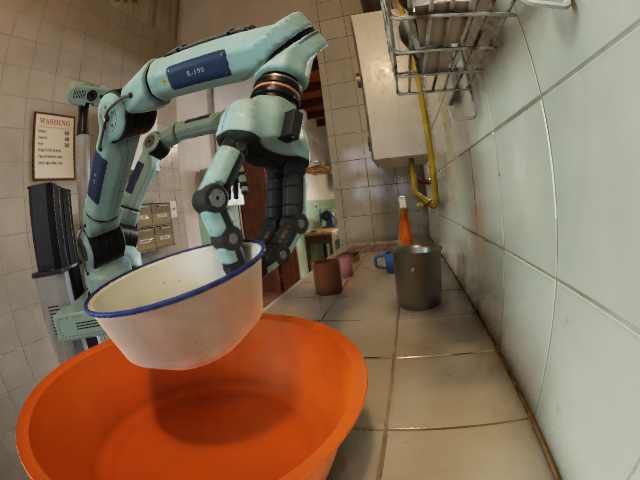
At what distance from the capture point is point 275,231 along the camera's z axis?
342 millimetres

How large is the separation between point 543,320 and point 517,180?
14.6 centimetres

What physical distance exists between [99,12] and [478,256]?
211.5cm

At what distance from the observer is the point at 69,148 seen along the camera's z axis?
105.9 cm

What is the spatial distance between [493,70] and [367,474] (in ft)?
1.397

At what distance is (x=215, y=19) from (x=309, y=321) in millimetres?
2244

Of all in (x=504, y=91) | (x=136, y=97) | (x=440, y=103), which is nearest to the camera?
(x=504, y=91)

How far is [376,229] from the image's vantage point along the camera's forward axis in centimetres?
160.4

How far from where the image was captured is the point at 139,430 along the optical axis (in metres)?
0.256

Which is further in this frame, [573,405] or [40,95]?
[40,95]

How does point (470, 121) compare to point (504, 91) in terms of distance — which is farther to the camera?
point (470, 121)

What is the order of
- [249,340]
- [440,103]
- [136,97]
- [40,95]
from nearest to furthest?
[249,340], [136,97], [440,103], [40,95]

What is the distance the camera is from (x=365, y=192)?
1593 millimetres

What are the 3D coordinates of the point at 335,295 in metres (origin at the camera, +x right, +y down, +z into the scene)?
(0.038, 0.135, 0.738)

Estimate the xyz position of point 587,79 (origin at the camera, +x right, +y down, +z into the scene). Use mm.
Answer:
(160, -96, 115)

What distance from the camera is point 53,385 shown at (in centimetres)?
19.3

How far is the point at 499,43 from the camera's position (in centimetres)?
23.1

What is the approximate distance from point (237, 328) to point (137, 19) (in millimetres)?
2199

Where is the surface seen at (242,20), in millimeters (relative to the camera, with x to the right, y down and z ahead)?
(-517, -1464, 1630)

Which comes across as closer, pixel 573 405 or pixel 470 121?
pixel 573 405

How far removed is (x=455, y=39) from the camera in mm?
233

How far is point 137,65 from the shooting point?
144.7 centimetres

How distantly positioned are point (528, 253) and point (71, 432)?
484 millimetres
